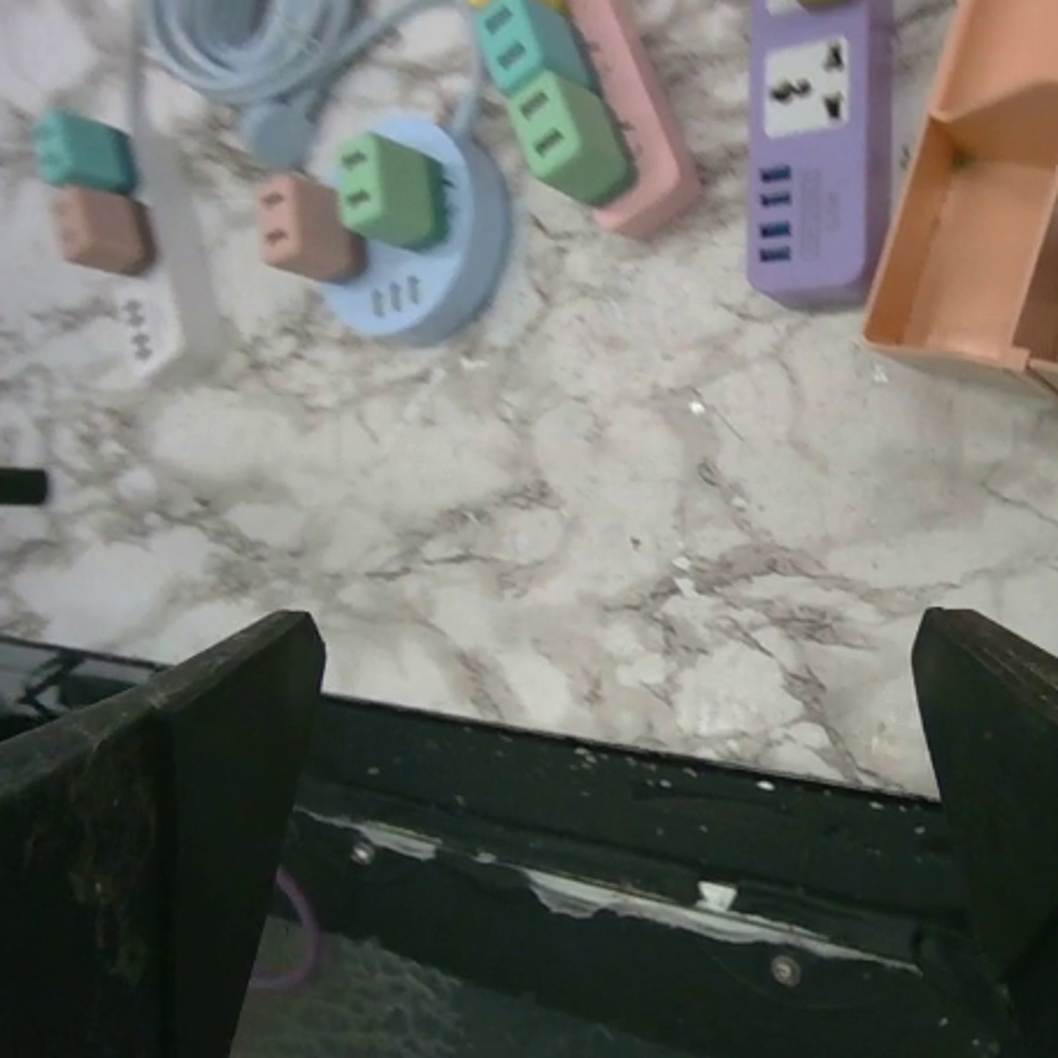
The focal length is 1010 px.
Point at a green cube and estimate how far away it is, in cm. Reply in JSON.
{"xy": [387, 175], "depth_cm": 44.1}
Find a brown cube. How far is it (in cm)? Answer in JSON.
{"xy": [312, 245], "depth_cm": 46.9}
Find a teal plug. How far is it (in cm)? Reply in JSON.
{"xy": [80, 145], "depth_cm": 56.5}
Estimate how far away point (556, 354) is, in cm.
47.8
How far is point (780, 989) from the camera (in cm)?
41.2
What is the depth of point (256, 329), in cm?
58.5
